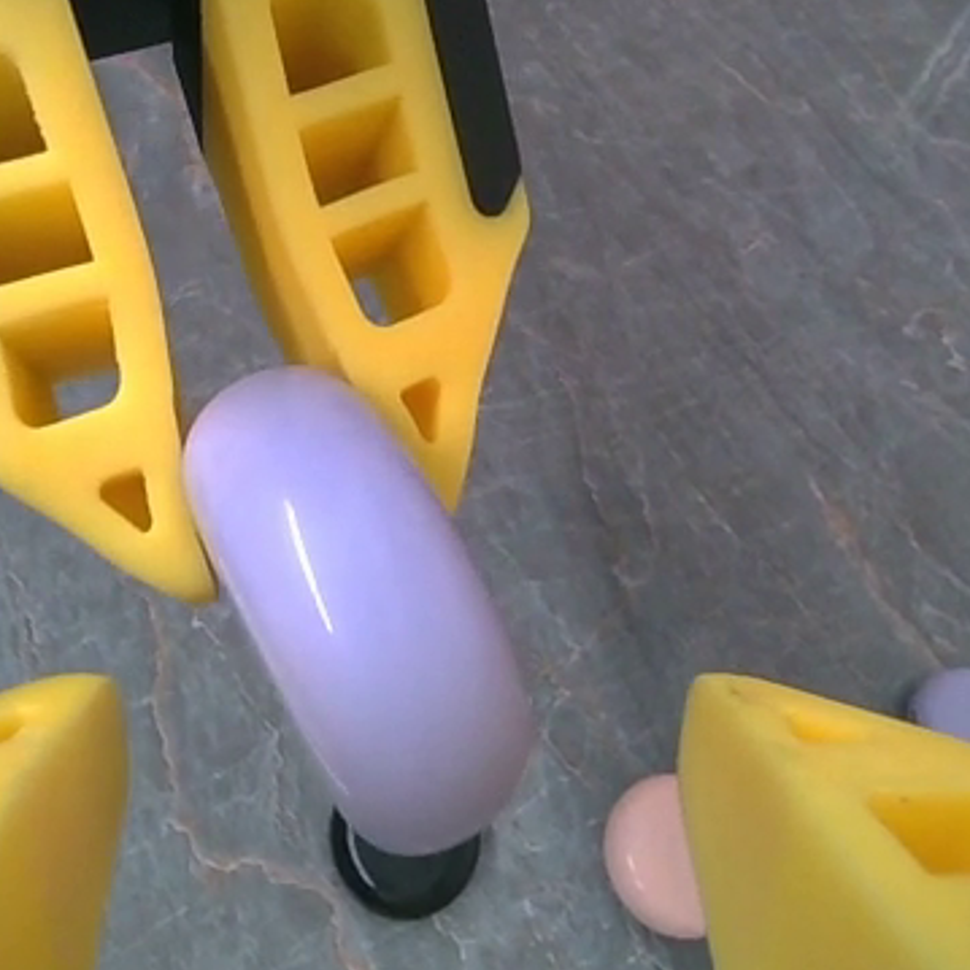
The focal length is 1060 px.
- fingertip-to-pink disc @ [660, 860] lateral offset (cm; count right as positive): 8.4
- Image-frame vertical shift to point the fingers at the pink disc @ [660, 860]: down
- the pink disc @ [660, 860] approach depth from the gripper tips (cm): 16.3
